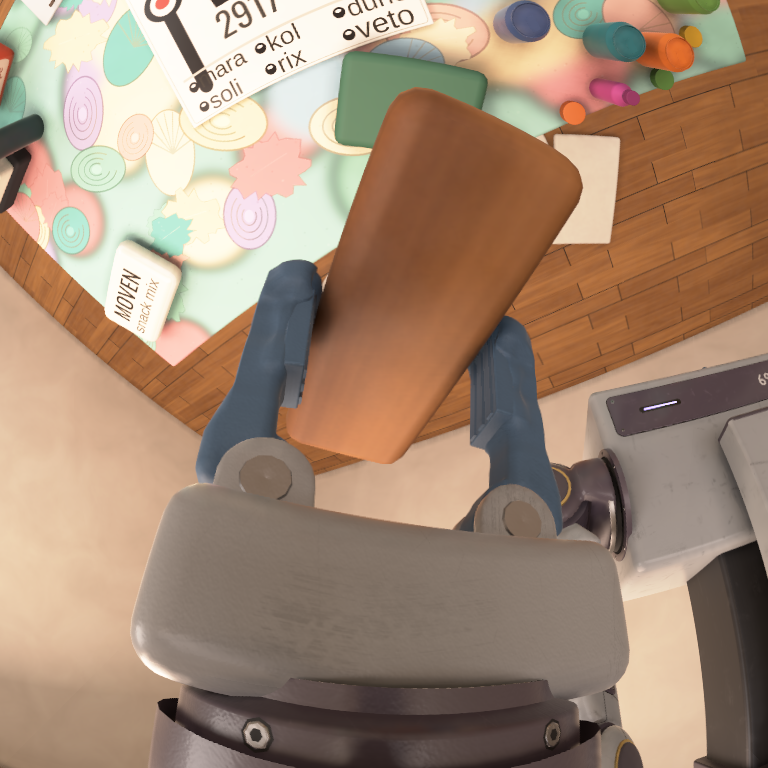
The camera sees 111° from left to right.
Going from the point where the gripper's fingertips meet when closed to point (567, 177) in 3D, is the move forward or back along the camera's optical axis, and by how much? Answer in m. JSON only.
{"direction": "back", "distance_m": 0.048}

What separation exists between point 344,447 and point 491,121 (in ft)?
0.39

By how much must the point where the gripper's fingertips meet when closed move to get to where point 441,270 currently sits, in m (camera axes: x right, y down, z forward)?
(0.009, -0.007, -0.029)

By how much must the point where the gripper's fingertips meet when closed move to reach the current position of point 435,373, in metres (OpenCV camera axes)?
(0.011, 0.017, -0.004)

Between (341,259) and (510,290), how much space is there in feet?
0.14

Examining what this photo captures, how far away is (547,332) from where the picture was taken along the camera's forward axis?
178.3 cm

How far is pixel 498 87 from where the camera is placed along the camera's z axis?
50.5 centimetres

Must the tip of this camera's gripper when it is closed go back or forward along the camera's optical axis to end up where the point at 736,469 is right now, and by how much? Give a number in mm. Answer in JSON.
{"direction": "forward", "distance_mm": 131}

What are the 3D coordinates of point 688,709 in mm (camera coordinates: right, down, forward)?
(1108, 1184, 769)

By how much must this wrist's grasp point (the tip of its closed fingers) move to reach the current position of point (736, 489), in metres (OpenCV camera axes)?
(0.326, 0.120, 0.136)

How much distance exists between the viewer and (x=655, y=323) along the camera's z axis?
1665mm

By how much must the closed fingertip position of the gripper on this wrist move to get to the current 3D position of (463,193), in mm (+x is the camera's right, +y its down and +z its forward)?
(12, -21, -43)

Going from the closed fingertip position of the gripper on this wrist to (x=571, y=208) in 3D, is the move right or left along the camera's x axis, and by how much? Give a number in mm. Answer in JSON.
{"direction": "right", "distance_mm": 39}

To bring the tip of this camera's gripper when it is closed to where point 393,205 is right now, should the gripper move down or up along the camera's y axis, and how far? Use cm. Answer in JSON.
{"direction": "up", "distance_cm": 1.9}

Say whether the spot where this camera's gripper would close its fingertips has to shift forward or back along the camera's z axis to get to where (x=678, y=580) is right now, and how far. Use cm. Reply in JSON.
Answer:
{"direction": "forward", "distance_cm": 18.3}

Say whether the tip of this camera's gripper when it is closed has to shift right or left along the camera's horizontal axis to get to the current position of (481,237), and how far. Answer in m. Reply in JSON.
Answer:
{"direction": "right", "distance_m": 0.018}

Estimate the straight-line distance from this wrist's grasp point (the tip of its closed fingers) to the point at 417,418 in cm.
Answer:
3.5

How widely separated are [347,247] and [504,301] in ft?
0.14

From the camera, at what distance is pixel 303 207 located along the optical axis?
2.284ft

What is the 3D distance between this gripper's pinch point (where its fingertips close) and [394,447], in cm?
5.1
